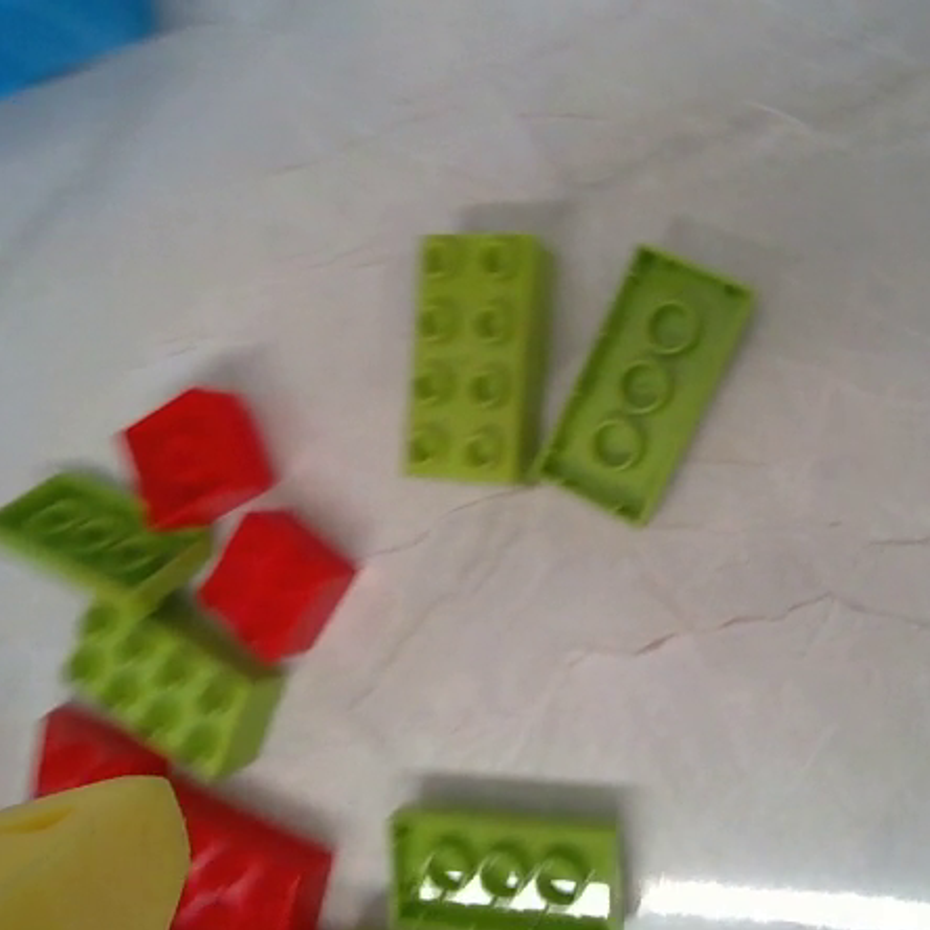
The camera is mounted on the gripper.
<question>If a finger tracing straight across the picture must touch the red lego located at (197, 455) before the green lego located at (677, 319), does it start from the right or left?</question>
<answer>left</answer>
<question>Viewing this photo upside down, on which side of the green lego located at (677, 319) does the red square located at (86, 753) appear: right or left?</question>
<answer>right</answer>
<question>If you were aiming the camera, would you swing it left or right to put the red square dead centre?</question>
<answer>left</answer>
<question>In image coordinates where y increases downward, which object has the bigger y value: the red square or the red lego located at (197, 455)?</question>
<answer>the red square</answer>
